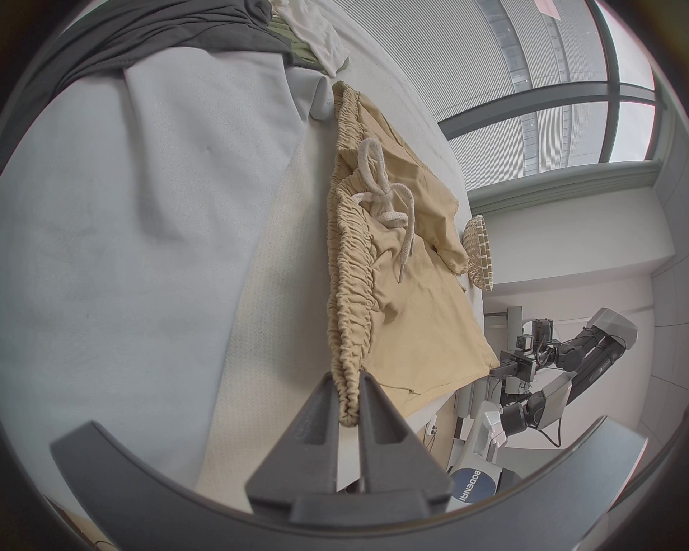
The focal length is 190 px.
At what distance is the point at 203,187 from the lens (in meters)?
0.076

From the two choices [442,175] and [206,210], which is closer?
[206,210]

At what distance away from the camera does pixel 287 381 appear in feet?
0.365

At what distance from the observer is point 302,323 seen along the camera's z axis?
0.418 ft

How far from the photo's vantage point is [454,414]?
6.199 ft

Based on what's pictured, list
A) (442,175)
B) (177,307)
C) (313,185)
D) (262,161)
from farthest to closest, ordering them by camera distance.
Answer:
1. (442,175)
2. (313,185)
3. (262,161)
4. (177,307)

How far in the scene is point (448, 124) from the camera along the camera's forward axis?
995mm

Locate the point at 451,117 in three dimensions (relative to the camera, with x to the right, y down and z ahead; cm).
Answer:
(77.8, -115.1, 96.9)

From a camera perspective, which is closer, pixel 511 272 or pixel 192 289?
pixel 192 289

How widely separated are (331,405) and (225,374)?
0.212ft

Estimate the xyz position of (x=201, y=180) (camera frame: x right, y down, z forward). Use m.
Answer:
(-0.073, -0.049, 0.074)

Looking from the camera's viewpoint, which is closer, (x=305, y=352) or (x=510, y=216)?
(x=305, y=352)

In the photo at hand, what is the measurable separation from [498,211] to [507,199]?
0.203 metres

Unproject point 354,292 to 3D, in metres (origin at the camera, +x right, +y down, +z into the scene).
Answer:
(0.006, 0.009, 0.102)

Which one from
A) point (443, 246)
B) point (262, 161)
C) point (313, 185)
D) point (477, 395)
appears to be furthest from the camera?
point (477, 395)

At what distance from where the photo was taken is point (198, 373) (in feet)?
0.215

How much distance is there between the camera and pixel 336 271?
0.106 metres

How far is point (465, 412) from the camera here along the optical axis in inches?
68.83

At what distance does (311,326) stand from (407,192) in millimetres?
145

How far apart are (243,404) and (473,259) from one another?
642 millimetres

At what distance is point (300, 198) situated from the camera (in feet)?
0.454

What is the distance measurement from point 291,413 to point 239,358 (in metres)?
0.056

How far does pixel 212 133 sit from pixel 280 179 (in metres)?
0.056
